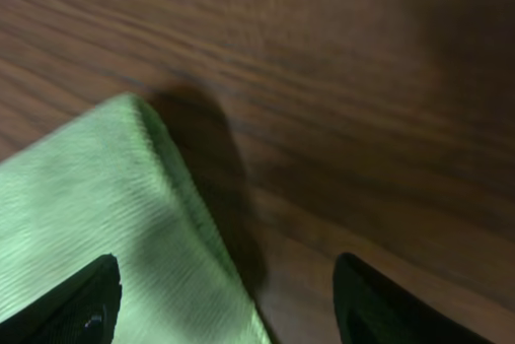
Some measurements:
measured fingertip distance to the lime-green cloth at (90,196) (cm): 6
